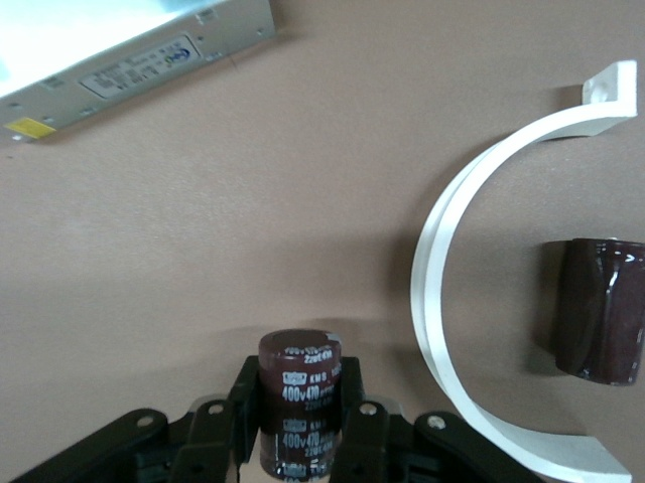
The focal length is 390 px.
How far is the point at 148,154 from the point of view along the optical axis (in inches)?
7.24

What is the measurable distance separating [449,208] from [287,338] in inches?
3.31

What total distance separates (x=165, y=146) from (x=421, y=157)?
12.2 centimetres

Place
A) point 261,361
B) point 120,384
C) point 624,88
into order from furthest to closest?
point 120,384 > point 624,88 > point 261,361

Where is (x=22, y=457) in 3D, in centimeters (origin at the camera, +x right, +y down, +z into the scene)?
(-14.6, 10.2, 18.7)

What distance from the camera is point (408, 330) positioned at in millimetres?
189

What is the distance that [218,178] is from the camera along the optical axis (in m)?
0.185

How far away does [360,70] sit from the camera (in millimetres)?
185

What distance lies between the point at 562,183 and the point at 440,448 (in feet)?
0.488

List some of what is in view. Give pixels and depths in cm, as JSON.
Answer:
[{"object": "silver metal box", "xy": [130, 50], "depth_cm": 15.0}, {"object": "white bracket", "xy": [428, 303], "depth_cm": 16.3}, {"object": "dark brown capacitor", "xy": [298, 378], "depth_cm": 12.9}]

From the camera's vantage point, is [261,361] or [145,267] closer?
[261,361]

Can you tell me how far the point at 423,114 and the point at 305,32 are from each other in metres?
0.068

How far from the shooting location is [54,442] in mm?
187

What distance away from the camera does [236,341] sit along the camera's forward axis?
18.7cm

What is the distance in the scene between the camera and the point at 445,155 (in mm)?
187

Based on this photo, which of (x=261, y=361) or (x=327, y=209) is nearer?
(x=261, y=361)

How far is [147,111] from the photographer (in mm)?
183

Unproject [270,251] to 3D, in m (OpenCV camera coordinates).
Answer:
(-0.026, 0.002, 0.186)
